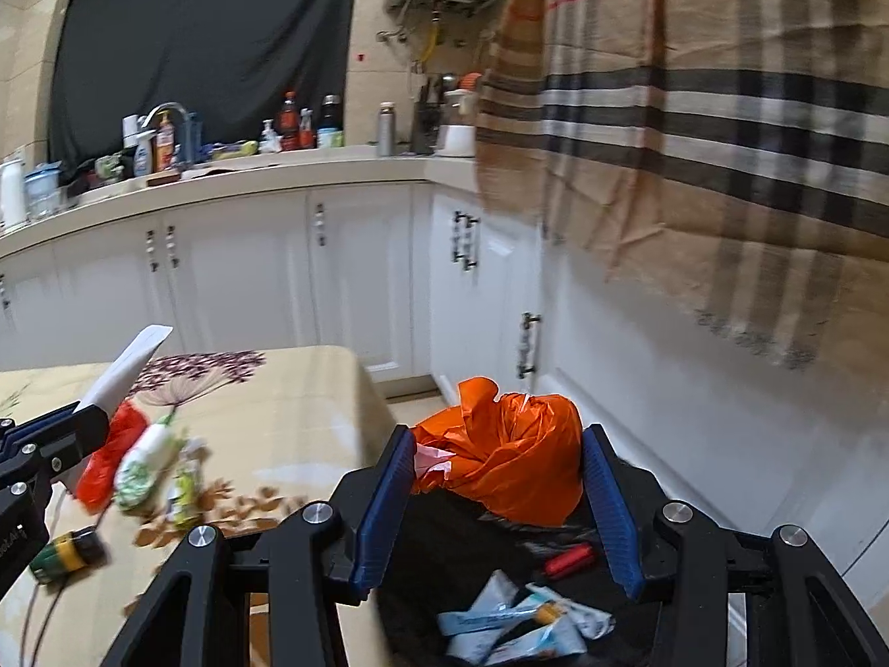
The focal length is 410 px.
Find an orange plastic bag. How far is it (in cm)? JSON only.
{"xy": [515, 445], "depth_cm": 10.6}
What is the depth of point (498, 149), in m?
0.515
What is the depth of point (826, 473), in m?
0.243
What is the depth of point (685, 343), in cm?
38.9
